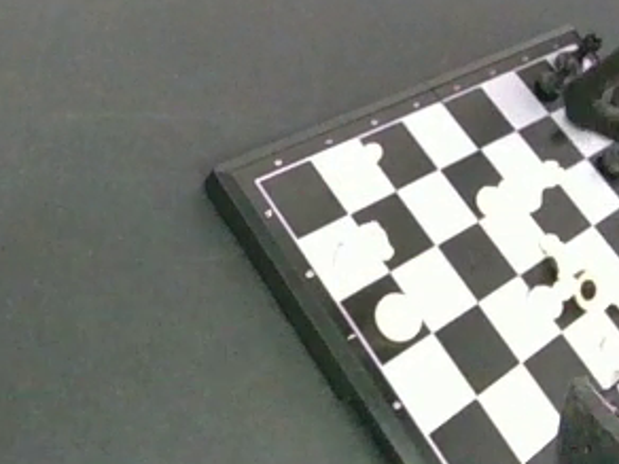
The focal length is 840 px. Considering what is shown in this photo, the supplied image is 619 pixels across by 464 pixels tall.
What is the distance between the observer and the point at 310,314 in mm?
347

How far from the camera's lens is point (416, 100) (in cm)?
43.2

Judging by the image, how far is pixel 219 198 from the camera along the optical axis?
1.196ft

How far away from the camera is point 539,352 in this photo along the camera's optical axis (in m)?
0.39

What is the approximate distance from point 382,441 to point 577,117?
5.75 inches

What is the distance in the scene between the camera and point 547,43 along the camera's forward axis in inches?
19.70

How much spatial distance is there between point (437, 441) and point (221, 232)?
0.12 m

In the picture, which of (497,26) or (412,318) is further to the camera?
(497,26)

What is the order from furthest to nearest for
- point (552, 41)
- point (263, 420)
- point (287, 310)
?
point (552, 41)
point (287, 310)
point (263, 420)

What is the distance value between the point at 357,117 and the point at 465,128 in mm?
64

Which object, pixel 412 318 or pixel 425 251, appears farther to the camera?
pixel 425 251

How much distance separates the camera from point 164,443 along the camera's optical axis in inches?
12.37

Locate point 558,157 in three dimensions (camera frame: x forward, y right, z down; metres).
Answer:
(0.453, 0.133, -0.040)

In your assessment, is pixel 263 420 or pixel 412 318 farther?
pixel 412 318

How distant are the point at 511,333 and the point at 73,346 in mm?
192

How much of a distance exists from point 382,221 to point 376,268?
0.03 m

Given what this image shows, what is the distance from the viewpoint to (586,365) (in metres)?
0.39

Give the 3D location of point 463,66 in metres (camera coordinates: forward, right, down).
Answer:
(0.483, 0.089, -0.096)

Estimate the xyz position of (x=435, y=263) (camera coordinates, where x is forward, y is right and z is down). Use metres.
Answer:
(0.385, 0.057, 0.014)

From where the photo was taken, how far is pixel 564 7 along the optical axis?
55.4cm

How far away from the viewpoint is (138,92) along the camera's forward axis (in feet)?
1.25

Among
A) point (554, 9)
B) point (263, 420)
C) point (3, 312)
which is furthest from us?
point (554, 9)

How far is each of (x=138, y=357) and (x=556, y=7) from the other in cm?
37.9
